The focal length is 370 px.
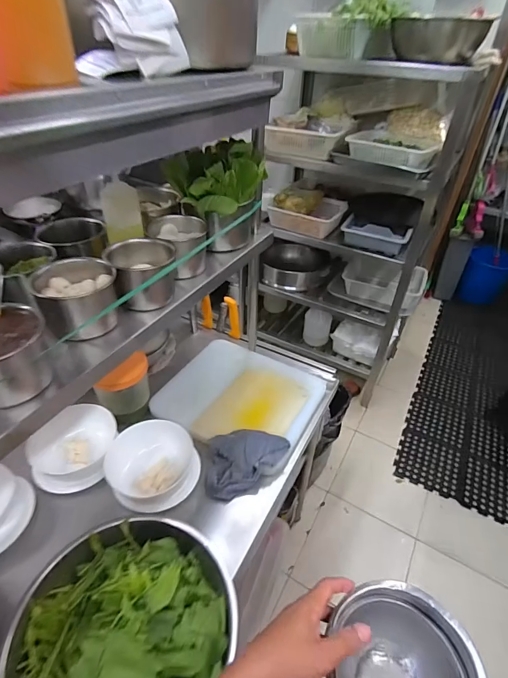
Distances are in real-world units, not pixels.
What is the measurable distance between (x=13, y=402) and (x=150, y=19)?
0.533 m

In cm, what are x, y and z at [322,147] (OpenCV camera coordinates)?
(28.8, -80.6, 157.3)

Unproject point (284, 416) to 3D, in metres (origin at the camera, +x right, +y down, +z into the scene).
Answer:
(0.080, 0.202, 0.982)

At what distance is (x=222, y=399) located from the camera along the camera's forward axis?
0.988 metres

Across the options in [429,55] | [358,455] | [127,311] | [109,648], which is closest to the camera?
[109,648]

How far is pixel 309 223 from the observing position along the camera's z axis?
1774mm

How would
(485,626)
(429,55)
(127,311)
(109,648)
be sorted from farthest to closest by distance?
(485,626) > (429,55) > (127,311) > (109,648)

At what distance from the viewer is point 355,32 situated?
51.43 inches

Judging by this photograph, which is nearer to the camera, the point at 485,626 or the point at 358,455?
the point at 485,626

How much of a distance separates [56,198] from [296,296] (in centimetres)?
152.2

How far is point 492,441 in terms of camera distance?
215.7 cm

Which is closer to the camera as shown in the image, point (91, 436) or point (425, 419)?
point (91, 436)

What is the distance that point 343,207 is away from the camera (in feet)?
6.122

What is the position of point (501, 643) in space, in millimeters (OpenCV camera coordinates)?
(936, 1147, 1411)

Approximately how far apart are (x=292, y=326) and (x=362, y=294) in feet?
1.886

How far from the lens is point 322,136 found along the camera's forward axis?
5.110 ft

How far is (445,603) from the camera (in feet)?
5.008

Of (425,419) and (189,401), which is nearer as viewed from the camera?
(189,401)

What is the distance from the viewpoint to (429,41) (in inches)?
48.80

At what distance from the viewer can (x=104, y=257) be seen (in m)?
0.645

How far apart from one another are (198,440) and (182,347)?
431mm

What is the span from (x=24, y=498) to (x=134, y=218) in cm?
61.9

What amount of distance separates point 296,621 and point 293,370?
77.0 centimetres
